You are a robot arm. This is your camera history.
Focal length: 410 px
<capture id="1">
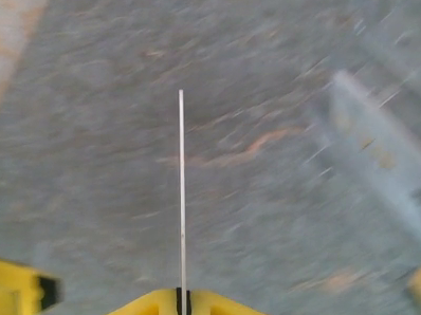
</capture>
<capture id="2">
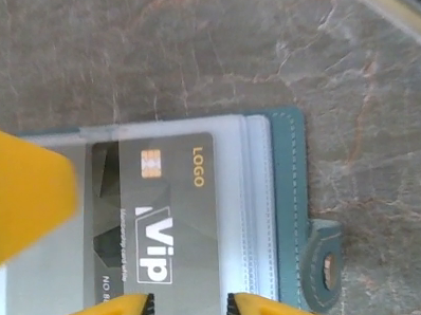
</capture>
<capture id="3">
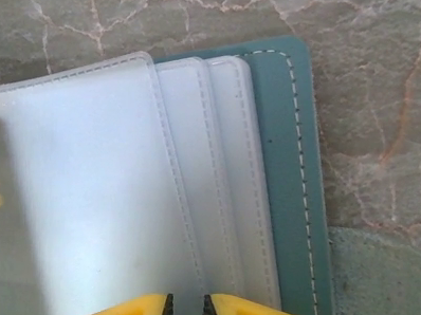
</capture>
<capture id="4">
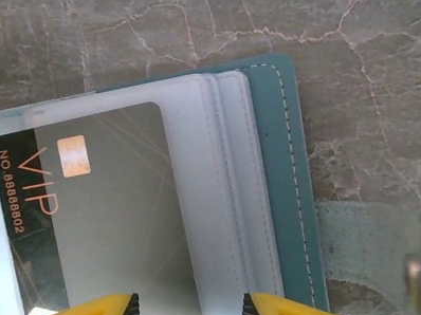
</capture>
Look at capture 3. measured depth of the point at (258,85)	8.7 cm
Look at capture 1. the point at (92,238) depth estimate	38.5 cm
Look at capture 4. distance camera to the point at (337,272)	11.5 cm
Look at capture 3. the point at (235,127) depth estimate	8.7 cm
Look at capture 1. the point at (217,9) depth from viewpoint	38.8 cm
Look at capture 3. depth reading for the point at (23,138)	9.1 cm
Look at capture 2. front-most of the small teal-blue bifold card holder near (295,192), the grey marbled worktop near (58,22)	the small teal-blue bifold card holder
